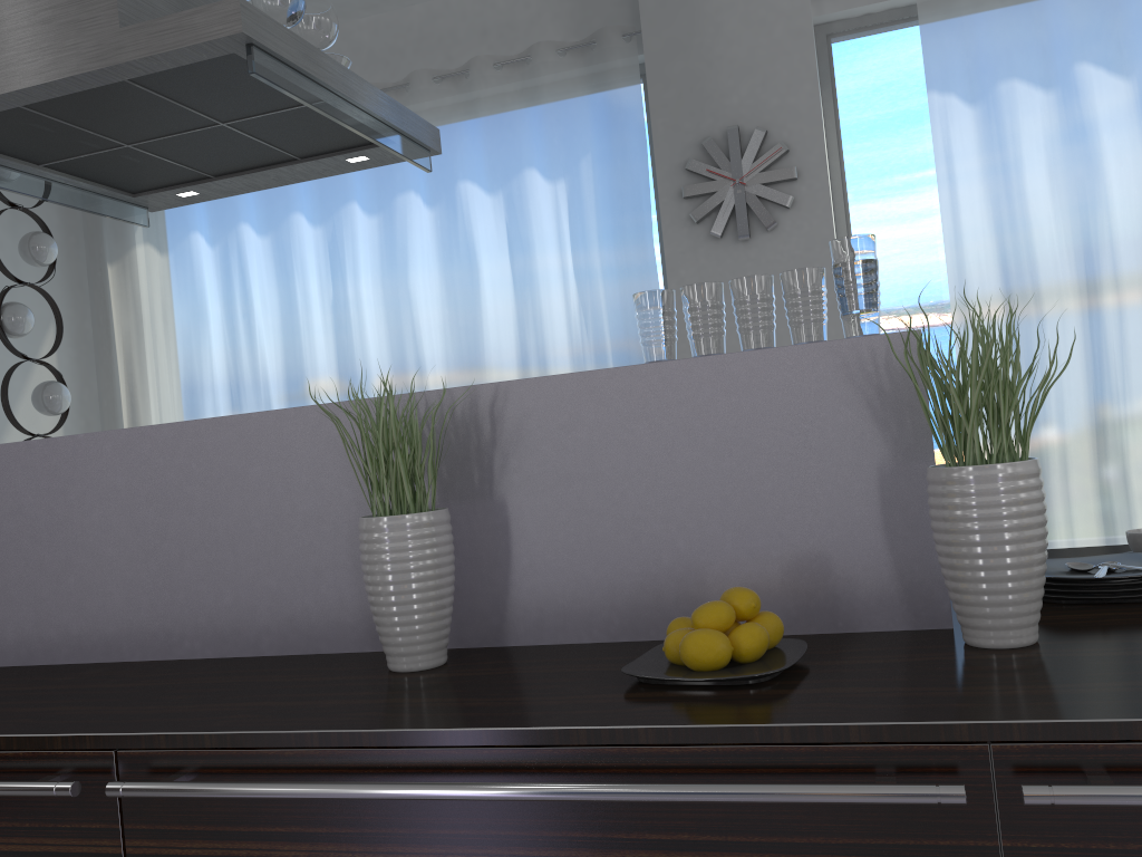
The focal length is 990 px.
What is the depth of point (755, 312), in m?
1.56
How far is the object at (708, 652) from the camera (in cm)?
130.8
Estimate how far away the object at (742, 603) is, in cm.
138.2
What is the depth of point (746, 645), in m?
1.31
